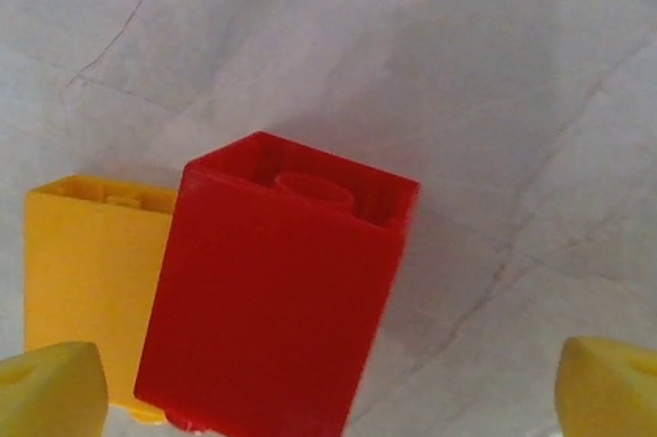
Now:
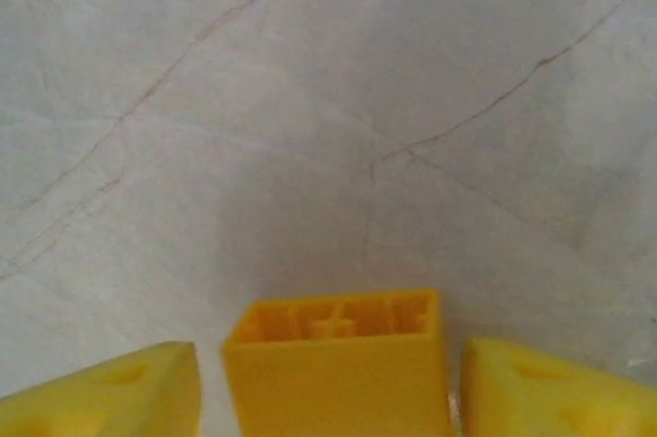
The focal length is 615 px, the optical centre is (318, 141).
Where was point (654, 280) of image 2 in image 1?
[270, 132]
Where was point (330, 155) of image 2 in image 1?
[30, 93]
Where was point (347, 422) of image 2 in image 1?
[43, 282]
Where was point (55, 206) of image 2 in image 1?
out of view
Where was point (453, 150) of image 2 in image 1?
[109, 67]
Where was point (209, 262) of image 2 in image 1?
out of view
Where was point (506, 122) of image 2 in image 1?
[137, 36]
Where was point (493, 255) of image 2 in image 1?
[158, 142]
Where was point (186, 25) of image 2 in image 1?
out of view
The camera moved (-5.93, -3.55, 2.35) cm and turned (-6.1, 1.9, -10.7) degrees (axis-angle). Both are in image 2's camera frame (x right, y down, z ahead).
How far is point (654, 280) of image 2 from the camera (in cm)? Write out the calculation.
Match in image 1: (270, 132)
Lens distortion: small
With the camera's turn undone = (270, 132) rotated by (6.1, -1.9, 10.7) degrees = (258, 56)
Disparity in x = 258 − 654 = -396 px
Pixels from centre = 258 − 318 = -60 px
Depth = (focal length × move right − pixels from centre × move ahead) / disparity = (615 × (-5.93) − (-60) × 2.35) / (-396) = (-3646.95 − (-141)) / (-396) = -3505.95 / (-396) = 8.9 cm
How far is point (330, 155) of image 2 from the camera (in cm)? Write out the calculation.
Match in image 1: (30, 93)
Lens distortion: small
With the camera's turn undone = (30, 93) rotated by (6.1, -1.9, 10.7) degrees = (20, -32)
Disparity in x = 20 − 330 = -310 px
Pixels from centre = 20 − 318 = -298 px
Depth = (focal length × move right − pixels from centre × move ahead) / disparity = (615 × (-5.93) − (-298) × 2.35) / (-310) = (-3646.95 − (-700.3)) / (-310) = -2946.65 / (-310) = 9.5 cm
